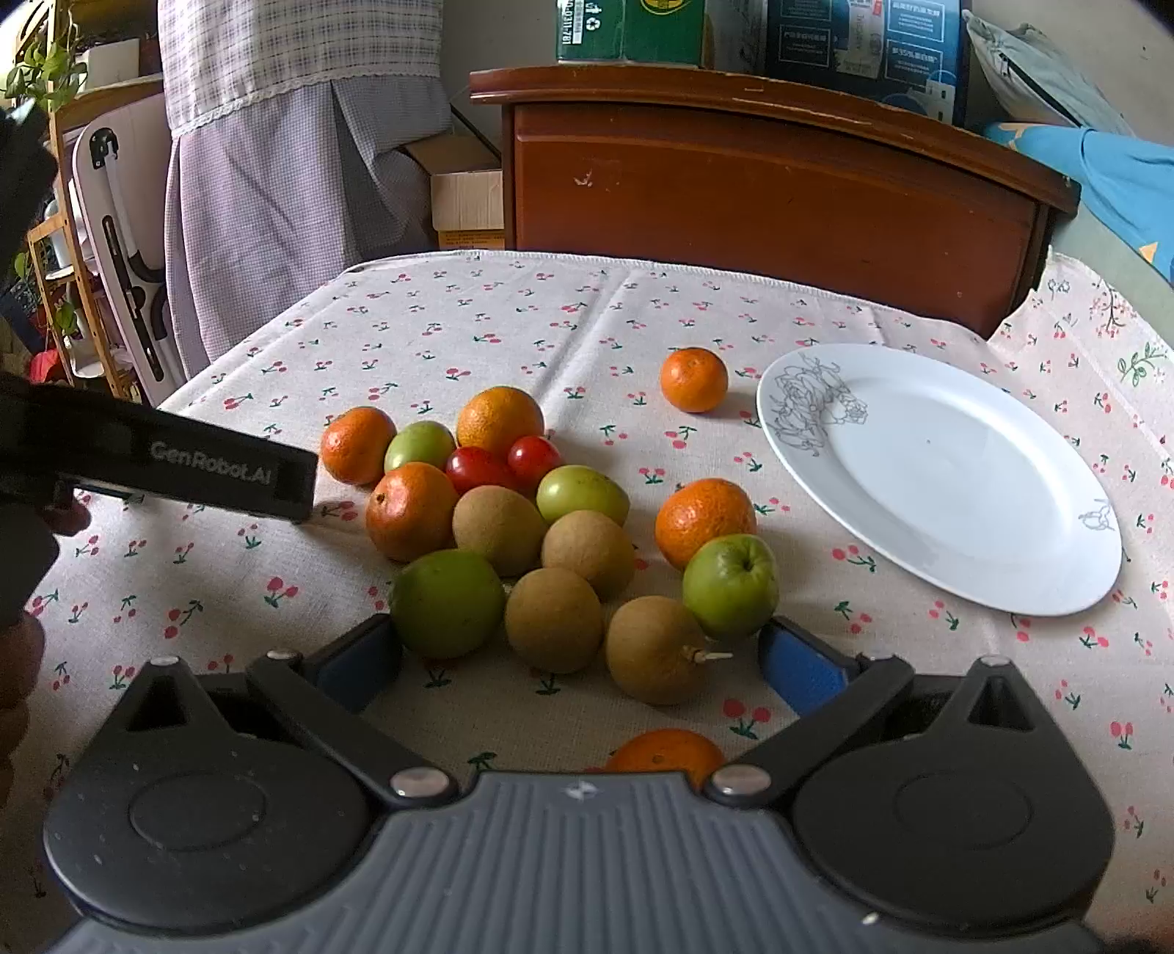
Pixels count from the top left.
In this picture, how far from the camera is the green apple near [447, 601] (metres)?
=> It's about 0.135 metres away.
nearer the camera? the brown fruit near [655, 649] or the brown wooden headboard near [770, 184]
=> The brown fruit.
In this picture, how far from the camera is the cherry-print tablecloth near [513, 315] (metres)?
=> Close to 0.335 metres.
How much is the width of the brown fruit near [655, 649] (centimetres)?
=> 2.5 centimetres
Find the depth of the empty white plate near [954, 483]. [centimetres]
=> Looks like 20.5 centimetres.
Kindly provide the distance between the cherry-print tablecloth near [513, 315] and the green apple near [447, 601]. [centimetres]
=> About 24.4 centimetres apart.
